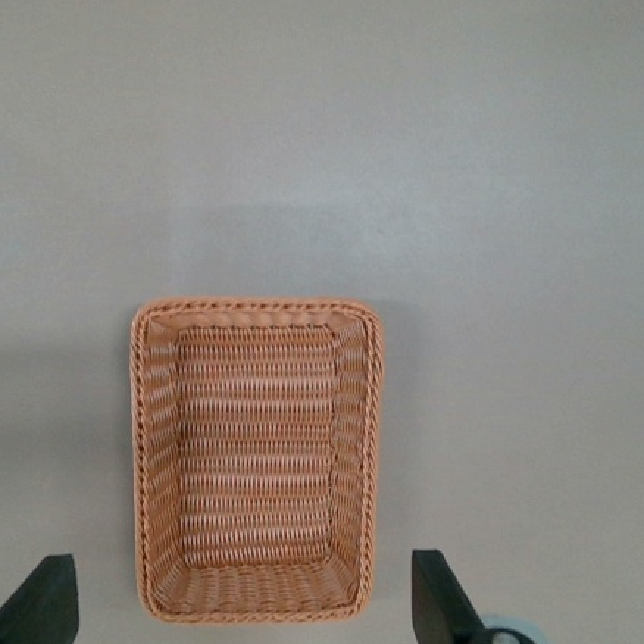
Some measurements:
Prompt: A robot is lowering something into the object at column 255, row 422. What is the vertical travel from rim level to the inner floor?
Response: ~6.0 cm.

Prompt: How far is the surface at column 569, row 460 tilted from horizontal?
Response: ~0°.

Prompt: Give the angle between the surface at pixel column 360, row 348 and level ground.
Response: ~68°.

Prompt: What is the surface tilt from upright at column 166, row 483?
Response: ~24°.

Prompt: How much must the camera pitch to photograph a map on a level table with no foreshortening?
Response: ~7°.

